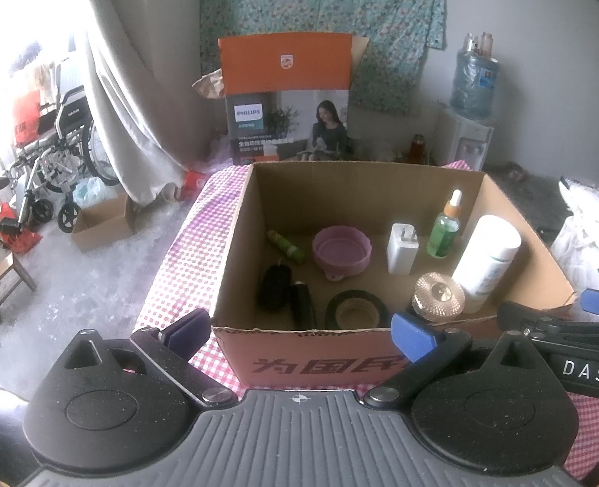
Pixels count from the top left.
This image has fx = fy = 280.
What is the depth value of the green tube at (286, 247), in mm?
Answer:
The distance between the lens and the green tube at (286, 247) is 341 mm.
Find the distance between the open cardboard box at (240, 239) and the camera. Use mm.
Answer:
The distance from the camera to the open cardboard box at (240, 239) is 235 mm.
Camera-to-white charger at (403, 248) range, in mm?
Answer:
The distance between the lens and the white charger at (403, 248) is 295 mm.
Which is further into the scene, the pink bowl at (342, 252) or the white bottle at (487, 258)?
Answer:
Of the pink bowl at (342, 252) and the white bottle at (487, 258), the one with the larger depth is the pink bowl.
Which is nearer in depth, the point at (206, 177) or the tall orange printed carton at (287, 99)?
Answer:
Of the two, the point at (206, 177) and the tall orange printed carton at (287, 99), the one nearest the camera is the tall orange printed carton at (287, 99).
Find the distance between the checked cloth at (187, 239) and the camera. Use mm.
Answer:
The camera's distance to the checked cloth at (187, 239) comes out to 375 mm.
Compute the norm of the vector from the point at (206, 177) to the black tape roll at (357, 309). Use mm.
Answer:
The distance from the point at (206, 177) to the black tape roll at (357, 309) is 1040 mm.
